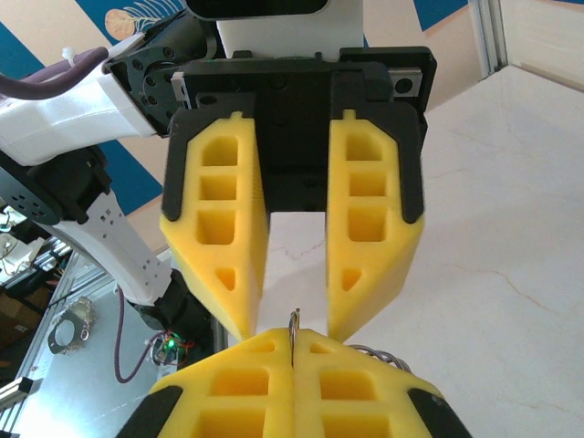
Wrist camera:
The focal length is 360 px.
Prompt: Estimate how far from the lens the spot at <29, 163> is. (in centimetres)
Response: roughly 33.9 cm

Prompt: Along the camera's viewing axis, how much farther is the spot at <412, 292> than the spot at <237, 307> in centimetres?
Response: roughly 40.3 cm

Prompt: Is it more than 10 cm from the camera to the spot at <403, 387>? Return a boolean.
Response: false

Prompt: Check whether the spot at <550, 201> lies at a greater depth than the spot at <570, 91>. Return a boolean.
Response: false

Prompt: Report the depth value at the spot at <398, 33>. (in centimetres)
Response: roughly 71.3 cm

